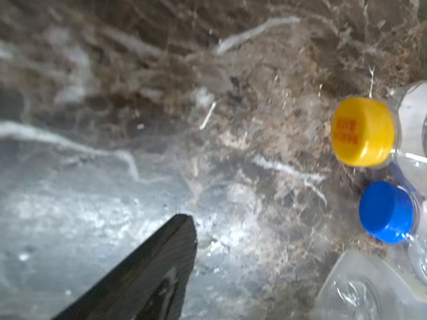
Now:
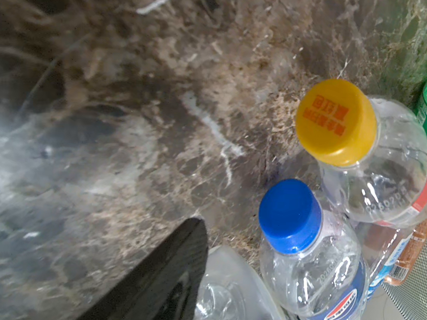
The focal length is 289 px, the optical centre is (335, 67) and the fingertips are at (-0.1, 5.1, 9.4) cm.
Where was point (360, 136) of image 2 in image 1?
[372, 137]
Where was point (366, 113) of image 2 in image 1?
[370, 117]
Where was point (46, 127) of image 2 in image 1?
[191, 209]
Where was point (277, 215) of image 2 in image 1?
[371, 214]
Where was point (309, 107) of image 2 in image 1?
[335, 130]
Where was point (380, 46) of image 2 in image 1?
[399, 39]
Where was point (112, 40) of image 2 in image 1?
[196, 149]
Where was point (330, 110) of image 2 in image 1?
[346, 126]
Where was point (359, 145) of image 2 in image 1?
[378, 143]
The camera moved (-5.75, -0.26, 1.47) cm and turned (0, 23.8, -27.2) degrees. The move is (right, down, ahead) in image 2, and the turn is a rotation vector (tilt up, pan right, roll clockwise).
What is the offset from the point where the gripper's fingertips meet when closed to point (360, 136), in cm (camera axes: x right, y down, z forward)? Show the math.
Match in image 1: (372, 137)
Lens distortion: small
Without the rotation = (372, 137) rotated by (0, -23.8, 27.2) degrees = (215, 121)
Disparity in x = 215 - 360 = -145 px
Pixels from centre = 215 - 335 = -120 px
Depth = (focal length * move right - pixels from centre * move ahead) / disparity = (289 * (-5.75) - (-120) * 1.47) / (-145) = (-1661.75 - (-176.4)) / (-145) = -1485.35 / (-145) = 10.2 cm
Right of the camera = (x - centre x) * depth / focal length = (360 - 335) * 10.2 / 289 = 0.9 cm
Down from the camera = (y - centre y) * depth / focal length = (136 - 67) * 10.2 / 289 = 2.4 cm
Offset = (right, down, depth) - fingertips = (0.9, 2.4, 10.2) - (-0.1, 5.1, 9.4) = (1.0, -2.7, 0.8) cm
Would closing now pinch that exact spot? no
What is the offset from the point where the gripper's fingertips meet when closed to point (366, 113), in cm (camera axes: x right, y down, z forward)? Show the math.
Match in image 1: (370, 117)
Lens distortion: small
Without the rotation = (370, 117) rotated by (0, -23.8, 27.2) degrees = (223, 101)
Disparity in x = 223 - 366 = -143 px
Pixels from centre = 223 - 335 = -112 px
Depth = (focal length * move right - pixels from centre * move ahead) / disparity = (289 * (-5.75) - (-112) * 1.47) / (-143) = (-1661.75 - (-164.64)) / (-143) = -1497.11 / (-143) = 10.5 cm
Right of the camera = (x - centre x) * depth / focal length = (366 - 335) * 10.5 / 289 = 1.1 cm
Down from the camera = (y - centre y) * depth / focal length = (113 - 67) * 10.5 / 289 = 1.7 cm
Offset = (right, down, depth) - fingertips = (1.1, 1.7, 10.5) - (-0.1, 5.1, 9.4) = (1.2, -3.4, 1.1) cm
Would closing now pinch that exact spot? no
